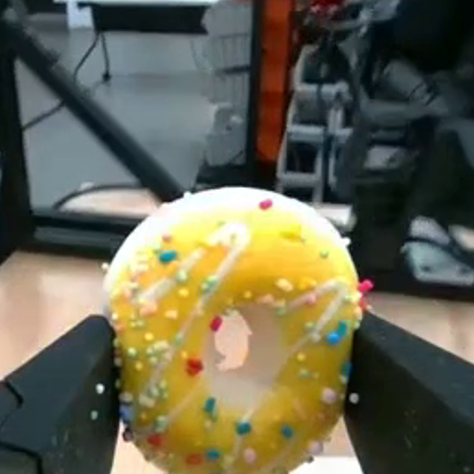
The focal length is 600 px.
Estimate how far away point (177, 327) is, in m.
0.087
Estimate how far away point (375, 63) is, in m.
0.434
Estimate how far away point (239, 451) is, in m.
0.088
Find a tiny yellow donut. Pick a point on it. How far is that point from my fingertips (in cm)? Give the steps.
Where the fingertips would meet: at (228, 328), depth ≈ 10.9 cm
Tiny yellow donut: at (236, 252), depth ≈ 8.8 cm
Ahead = object depth - fingertip depth = 8.8 - 10.9 = -2.1 cm
Right of the fingertips ≈ -0.1 cm
Down from the fingertips ≈ -1.5 cm
Distance = √(ahead² + right² + down²) = √((-2.1)² + (-0.1)² + (-1.5)²) = 2.6 cm
